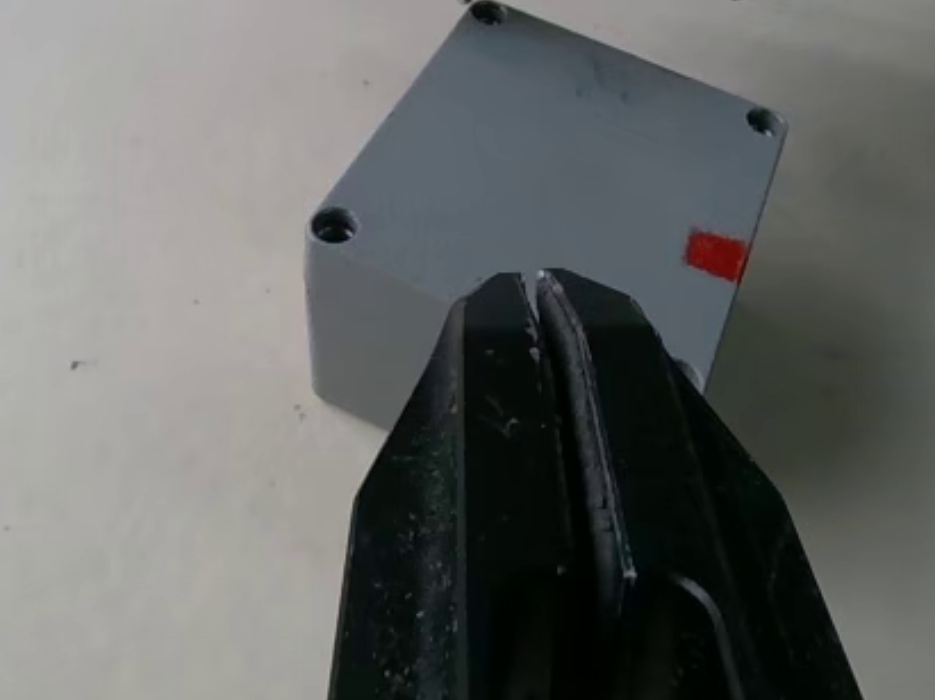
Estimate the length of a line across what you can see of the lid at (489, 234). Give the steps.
Actual span ≈ 6.8 cm
Edge pixels: (342, 176), (723, 326)
Span in the image = √((723 - 342)² + (326 - 176)²) = 409 px
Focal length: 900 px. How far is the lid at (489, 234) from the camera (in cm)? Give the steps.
Distance = focal length · actual span / span in the image = 900 · 6.8 / 409 = 15.0 cm
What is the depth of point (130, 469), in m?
0.18
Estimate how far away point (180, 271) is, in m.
0.21
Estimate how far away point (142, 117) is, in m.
0.24
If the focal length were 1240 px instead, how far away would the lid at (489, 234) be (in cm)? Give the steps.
Distance = focal length · actual span / span in the image = 1240 · 6.8 / 409 = 20.6 cm
